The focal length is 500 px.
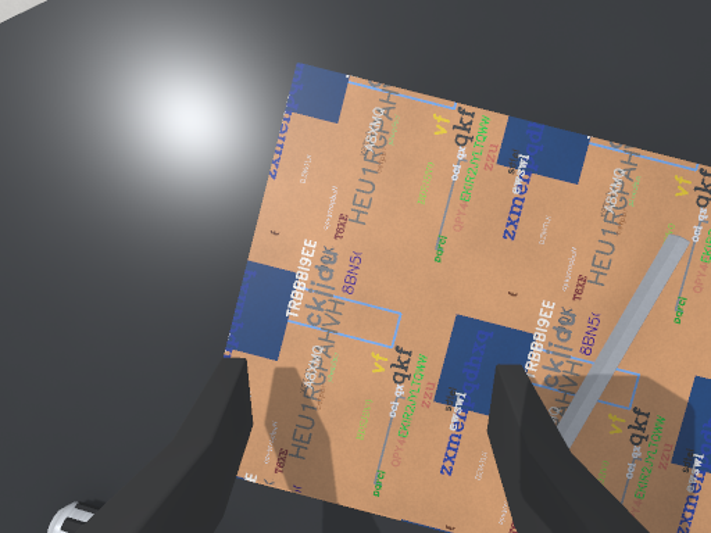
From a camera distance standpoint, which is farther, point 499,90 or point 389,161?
point 499,90

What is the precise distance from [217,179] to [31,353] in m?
0.09

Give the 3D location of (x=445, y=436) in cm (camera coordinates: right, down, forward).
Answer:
(2.7, 5.1, 15.1)

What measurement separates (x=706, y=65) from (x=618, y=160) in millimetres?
58

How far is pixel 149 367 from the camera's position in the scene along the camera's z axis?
175mm

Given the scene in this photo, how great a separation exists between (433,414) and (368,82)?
0.10m

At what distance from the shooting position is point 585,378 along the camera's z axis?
5.79 inches

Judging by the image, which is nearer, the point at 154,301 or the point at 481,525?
the point at 481,525

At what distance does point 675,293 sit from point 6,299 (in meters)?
0.22

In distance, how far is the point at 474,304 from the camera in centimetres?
15.0

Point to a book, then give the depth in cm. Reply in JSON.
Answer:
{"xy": [457, 286], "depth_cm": 15.0}

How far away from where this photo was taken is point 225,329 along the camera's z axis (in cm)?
17.4

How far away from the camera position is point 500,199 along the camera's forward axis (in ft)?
0.49

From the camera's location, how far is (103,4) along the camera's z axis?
0.562 feet

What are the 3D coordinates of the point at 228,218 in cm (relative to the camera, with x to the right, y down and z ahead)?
(-4.4, -1.6, 17.3)

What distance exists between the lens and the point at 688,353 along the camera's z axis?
14.9cm

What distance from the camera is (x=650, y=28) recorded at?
169 mm
